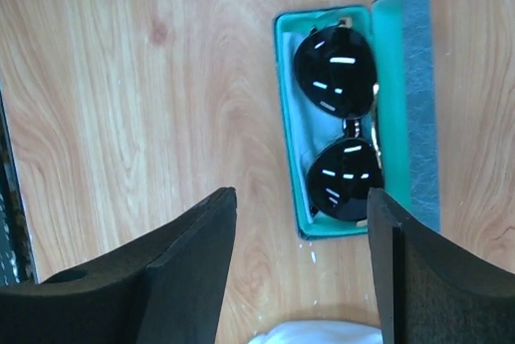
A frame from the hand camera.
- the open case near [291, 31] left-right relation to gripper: left
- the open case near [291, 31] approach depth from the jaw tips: 6.4 in
